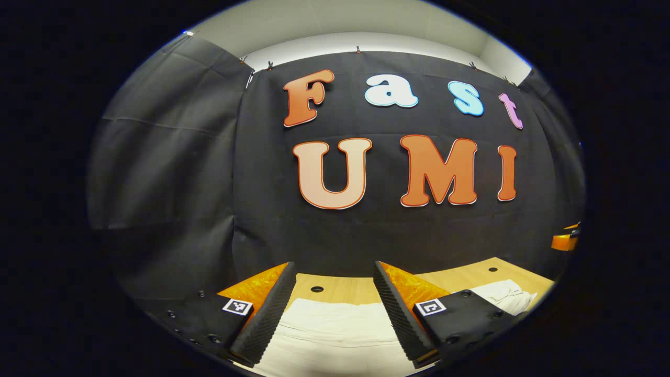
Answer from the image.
Along the viewing direction, how far away is the point at (224, 169)?
Answer: 0.627 m
What depth would a depth sensor at the camera report for the point at (276, 136)?
Answer: 0.726 m
Please report the distance between the lens and the point at (423, 199).
Answer: 0.606 m
